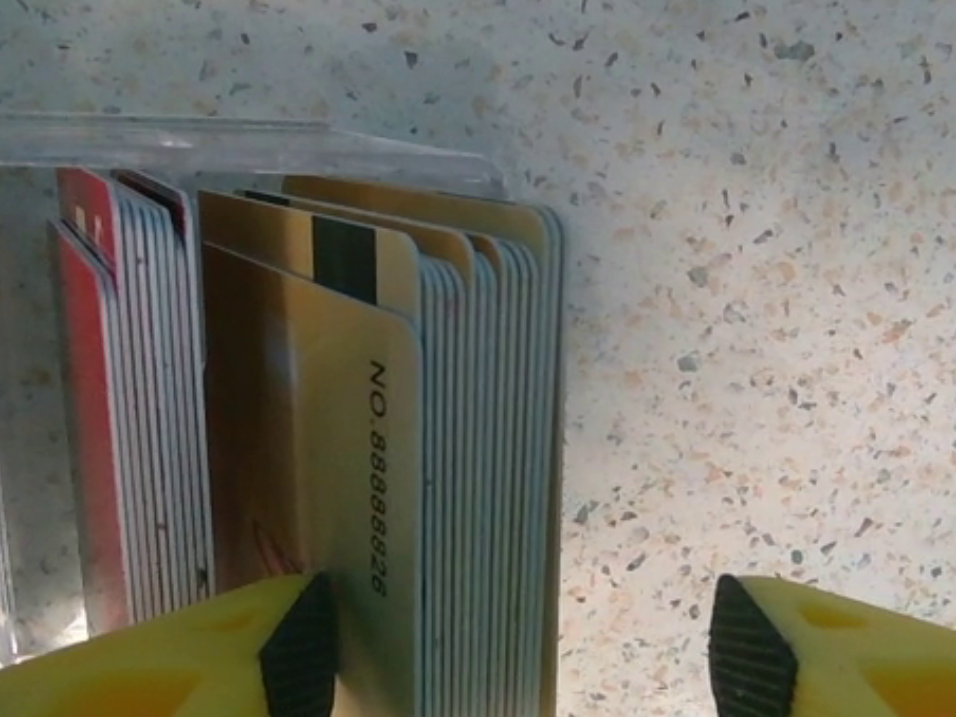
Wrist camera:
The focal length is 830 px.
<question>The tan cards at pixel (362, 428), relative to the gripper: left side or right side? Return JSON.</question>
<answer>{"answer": "left"}</answer>
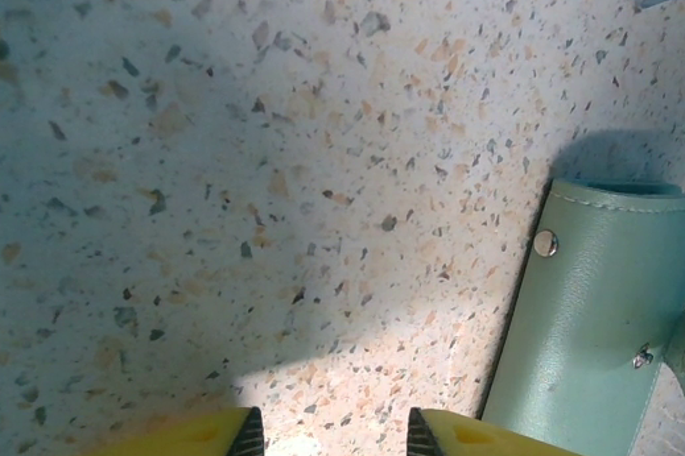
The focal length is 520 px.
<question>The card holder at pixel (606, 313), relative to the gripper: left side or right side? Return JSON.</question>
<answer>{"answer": "right"}</answer>
